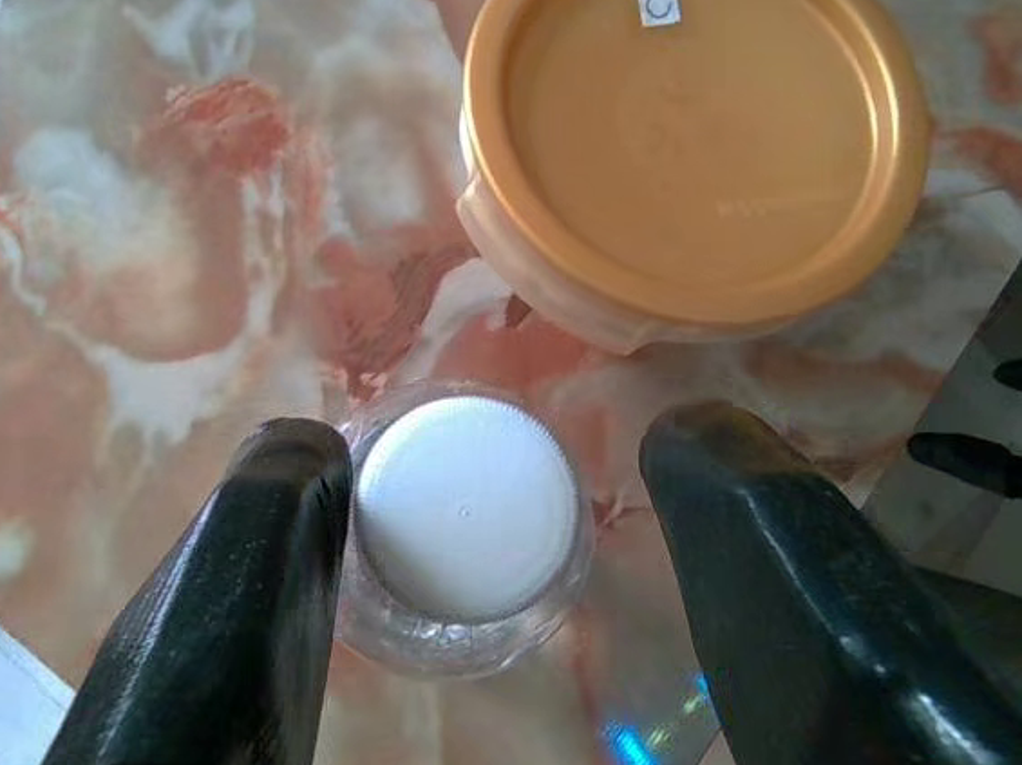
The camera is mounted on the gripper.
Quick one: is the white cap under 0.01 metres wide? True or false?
False
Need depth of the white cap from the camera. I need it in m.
0.091 metres
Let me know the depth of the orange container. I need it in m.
0.191 metres
